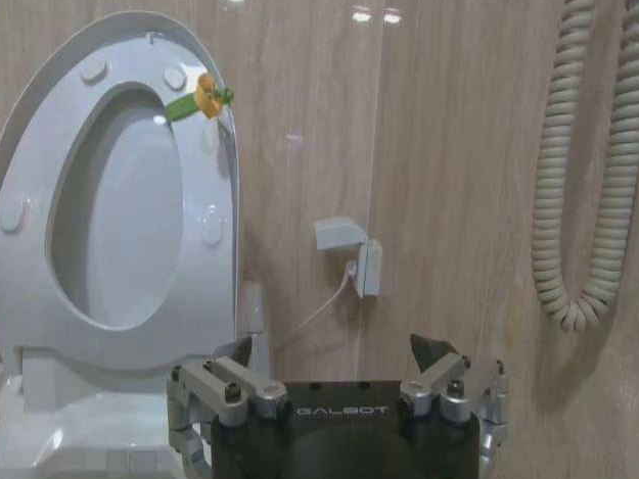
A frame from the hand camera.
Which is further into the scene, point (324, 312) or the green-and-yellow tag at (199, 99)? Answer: point (324, 312)
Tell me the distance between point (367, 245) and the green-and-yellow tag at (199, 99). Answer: 479 mm
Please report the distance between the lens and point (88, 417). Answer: 554 mm
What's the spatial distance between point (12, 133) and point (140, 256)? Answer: 265 mm
